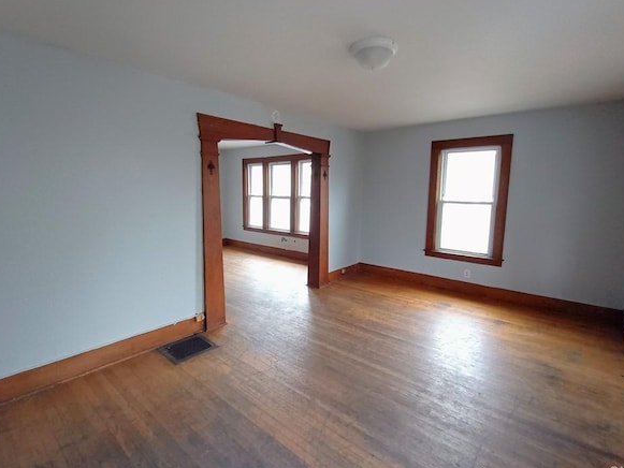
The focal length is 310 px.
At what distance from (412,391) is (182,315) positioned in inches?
83.9

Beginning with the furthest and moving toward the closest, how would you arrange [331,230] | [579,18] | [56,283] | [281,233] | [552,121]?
[281,233] > [331,230] > [552,121] > [56,283] > [579,18]

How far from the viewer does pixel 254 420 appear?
78.0 inches

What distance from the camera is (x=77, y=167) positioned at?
2284mm

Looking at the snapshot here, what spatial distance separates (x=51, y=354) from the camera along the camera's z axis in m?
2.28

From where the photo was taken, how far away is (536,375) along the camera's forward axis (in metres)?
2.49

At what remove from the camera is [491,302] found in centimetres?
407

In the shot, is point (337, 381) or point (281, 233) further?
point (281, 233)

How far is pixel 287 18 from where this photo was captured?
1720mm

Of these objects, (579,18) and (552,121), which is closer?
(579,18)

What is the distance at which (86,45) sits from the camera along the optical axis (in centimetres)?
210

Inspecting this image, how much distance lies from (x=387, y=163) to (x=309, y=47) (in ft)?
10.4

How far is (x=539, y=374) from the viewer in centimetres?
250

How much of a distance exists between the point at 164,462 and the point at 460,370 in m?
2.16

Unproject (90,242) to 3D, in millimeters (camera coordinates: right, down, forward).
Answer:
(-1677, 59, 2385)

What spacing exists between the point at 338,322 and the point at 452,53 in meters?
2.64

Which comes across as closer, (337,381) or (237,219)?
(337,381)

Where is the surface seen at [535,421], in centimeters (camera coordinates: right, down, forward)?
(141, 118, 199)

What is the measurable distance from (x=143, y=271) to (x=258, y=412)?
1.53m

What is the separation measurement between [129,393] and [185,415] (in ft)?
1.71

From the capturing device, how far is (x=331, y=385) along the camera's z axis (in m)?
2.33

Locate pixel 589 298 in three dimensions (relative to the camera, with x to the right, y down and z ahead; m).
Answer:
(3.16, 0.74, 3.58)

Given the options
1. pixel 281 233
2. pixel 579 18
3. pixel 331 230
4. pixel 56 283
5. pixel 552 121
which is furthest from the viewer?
pixel 281 233
